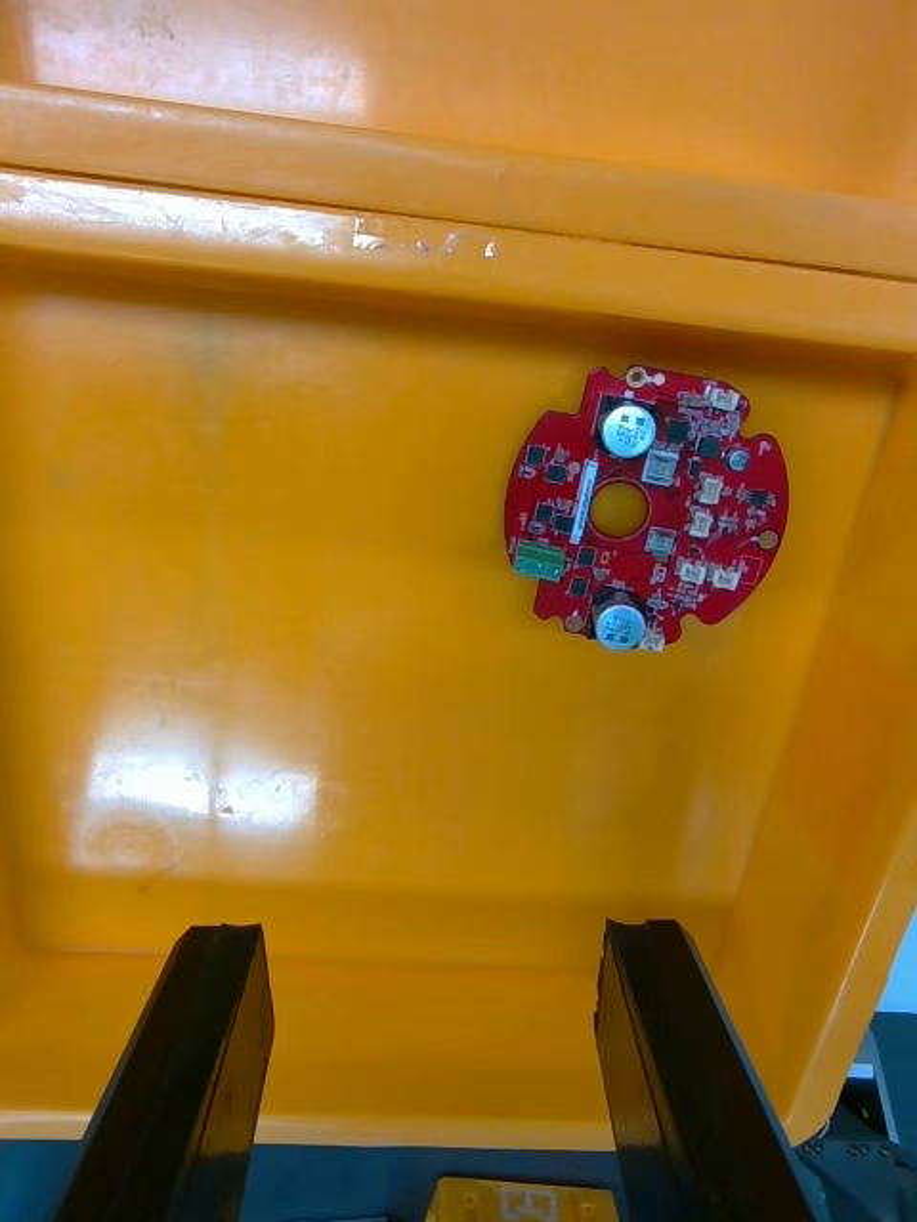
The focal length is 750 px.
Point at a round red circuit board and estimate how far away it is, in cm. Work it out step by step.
Position in the image: (646, 505)
Endpoints: (505, 507), (788, 507)
Size in pixels = 788 - 505 = 283 px
Physical size ~ 9.2 cm
Depth = focal length * physical size / size in pixels = 750 * 9.2 / 283 = 24.4 cm
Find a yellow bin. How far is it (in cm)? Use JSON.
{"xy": [287, 575], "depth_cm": 25.6}
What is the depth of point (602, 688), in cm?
27.9
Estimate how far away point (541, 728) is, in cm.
28.3
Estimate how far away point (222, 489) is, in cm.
24.4
